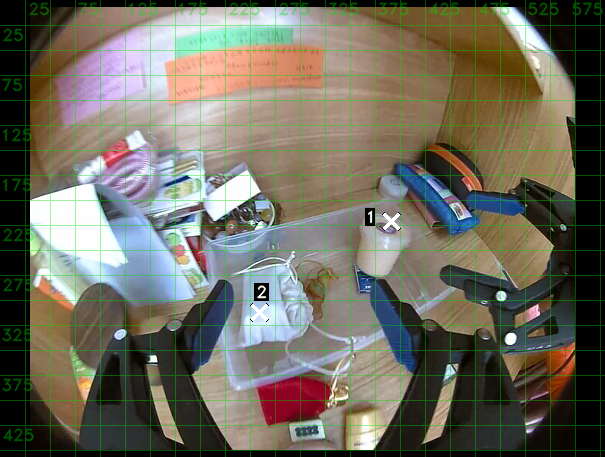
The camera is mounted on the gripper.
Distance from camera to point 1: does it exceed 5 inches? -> Yep.
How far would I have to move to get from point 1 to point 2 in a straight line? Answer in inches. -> 7.7 inches.
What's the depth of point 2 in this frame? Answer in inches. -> 7.5 inches.
